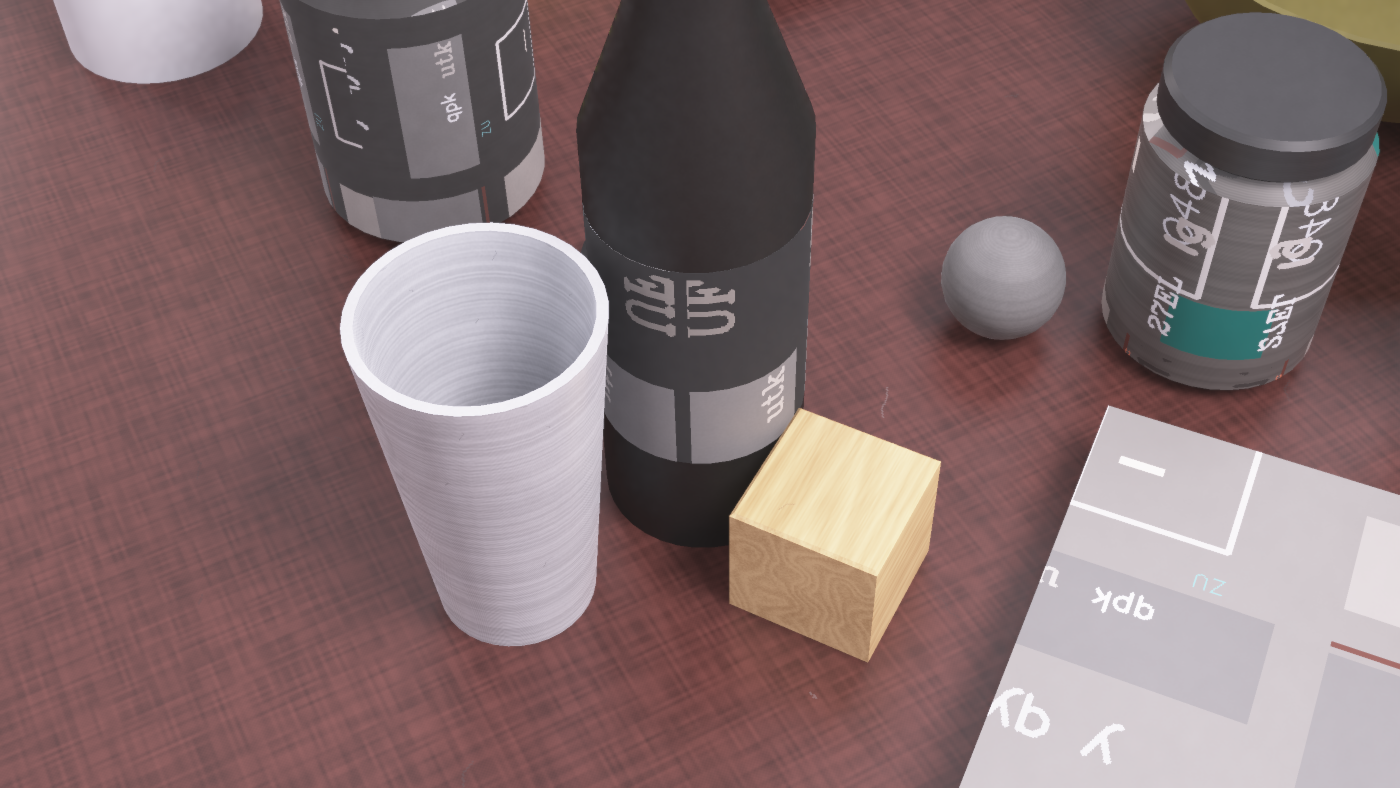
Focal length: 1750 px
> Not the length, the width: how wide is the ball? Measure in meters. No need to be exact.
~0.04 meters
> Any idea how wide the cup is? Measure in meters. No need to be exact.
~0.06 meters
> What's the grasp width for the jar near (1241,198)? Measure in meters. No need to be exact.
~0.07 meters
